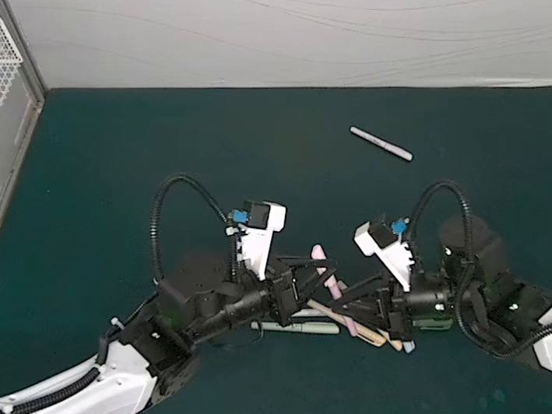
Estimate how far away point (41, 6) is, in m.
1.097
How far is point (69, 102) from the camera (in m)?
1.237
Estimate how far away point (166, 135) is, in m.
1.168
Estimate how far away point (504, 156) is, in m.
1.131
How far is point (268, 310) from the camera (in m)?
0.687
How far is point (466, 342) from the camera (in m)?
0.645
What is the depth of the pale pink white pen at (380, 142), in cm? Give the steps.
Endpoints: (349, 126), (412, 157)
Physical span ≈ 14.4 cm
Span in the image = √((412 − 349)² + (157 − 126)²) = 70 px
Focal length ≈ 570 px
Depth = focal length × physical span ÷ span in the image = 570 × 14.4 ÷ 70 = 117.3 cm
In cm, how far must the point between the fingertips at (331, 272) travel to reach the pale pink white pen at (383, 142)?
45.8
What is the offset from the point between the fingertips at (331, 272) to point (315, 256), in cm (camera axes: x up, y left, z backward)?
2.4, 2.1, 1.0
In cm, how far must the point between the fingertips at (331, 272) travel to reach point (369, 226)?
8.5
